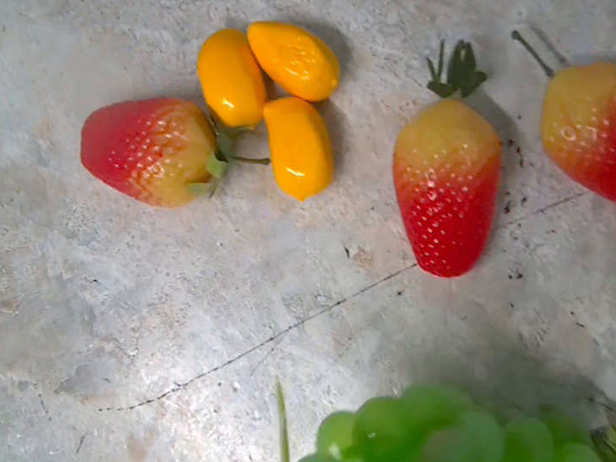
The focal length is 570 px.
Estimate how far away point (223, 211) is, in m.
0.24
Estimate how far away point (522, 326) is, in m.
0.23
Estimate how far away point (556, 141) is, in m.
0.20
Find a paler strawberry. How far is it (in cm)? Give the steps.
Location: (446, 151)
Edge pixels: (394, 156), (499, 161)
Span in the image = sqrt((499 - 394)^2 + (161 - 156)^2) = 105 px
Real span: about 3.8 cm
Depth = focal length * real span / span in the image = 570 * 3.8 / 105 = 20.6 cm
